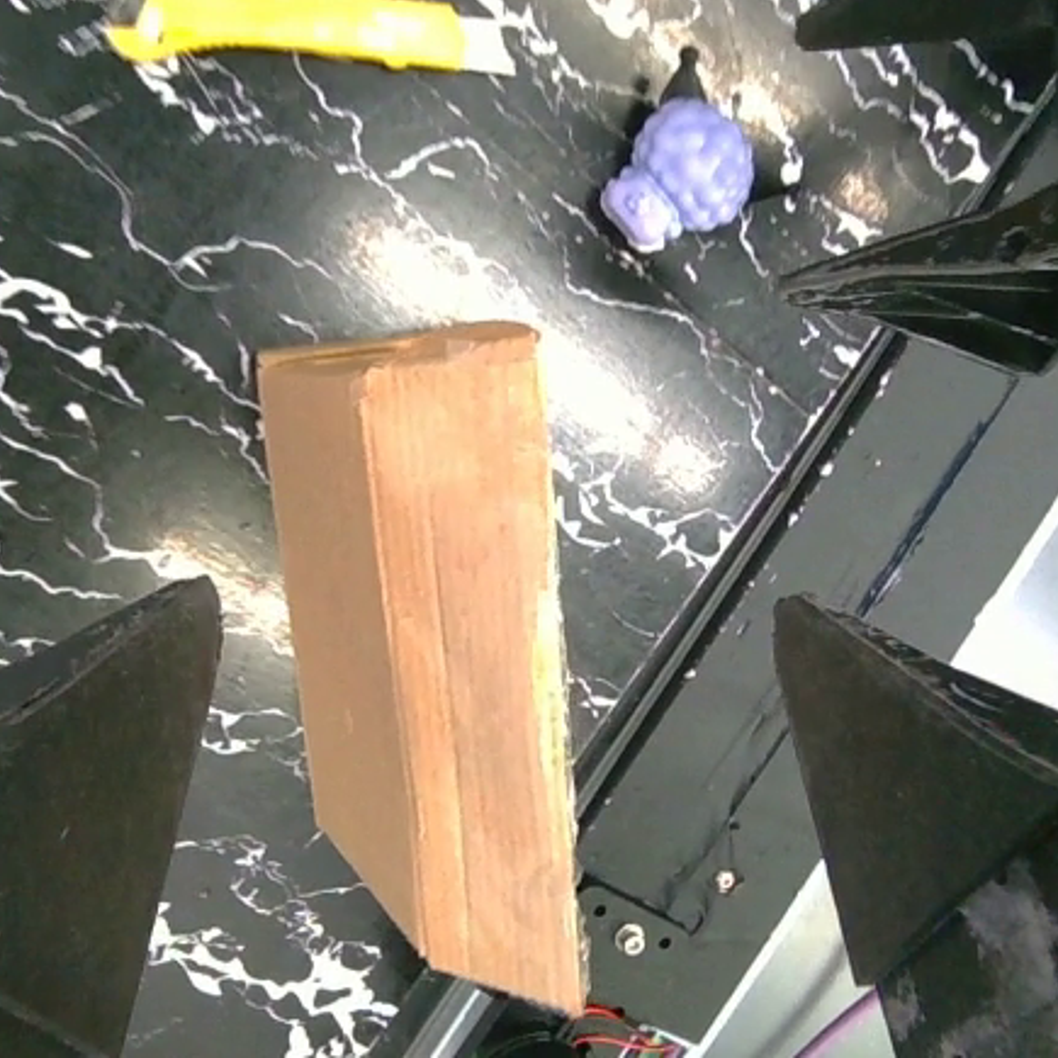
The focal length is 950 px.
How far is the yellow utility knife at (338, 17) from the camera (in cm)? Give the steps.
Actual size: about 14.1 cm
Edges: (108, 9), (497, 24)
Size in pixels = sqrt((497 - 108)^2 + (24 - 9)^2) = 389 px
Distance from the camera = focal length * actual size / size in pixels = 950 * 14.1 / 389 = 34.4 cm
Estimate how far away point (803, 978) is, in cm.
48.2
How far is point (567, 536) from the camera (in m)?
0.413
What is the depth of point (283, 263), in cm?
36.6
